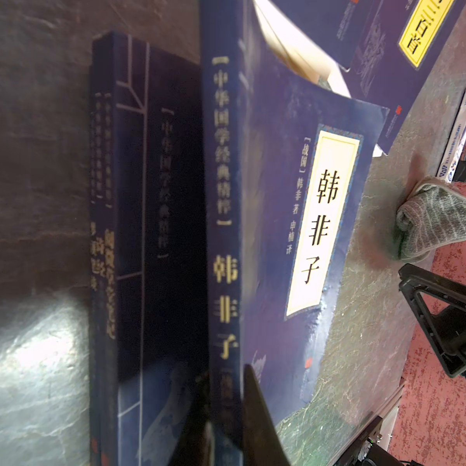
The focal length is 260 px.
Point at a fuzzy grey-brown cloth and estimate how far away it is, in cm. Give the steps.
Position in the image: (438, 217)
Edges: (421, 181), (447, 244)
Apparent size = √((447 − 421)² + (244 − 181)²) = 68 px
Actual size ≈ 9.3 cm
Depth = focal length × actual size / apparent size = 260 × 9.3 / 68 = 35.6 cm
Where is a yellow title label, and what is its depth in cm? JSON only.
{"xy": [414, 31], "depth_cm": 23.9}
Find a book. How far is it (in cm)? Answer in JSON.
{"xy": [148, 227], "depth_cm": 8.8}
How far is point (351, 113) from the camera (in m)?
0.133
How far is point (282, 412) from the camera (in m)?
0.149
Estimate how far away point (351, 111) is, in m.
0.133
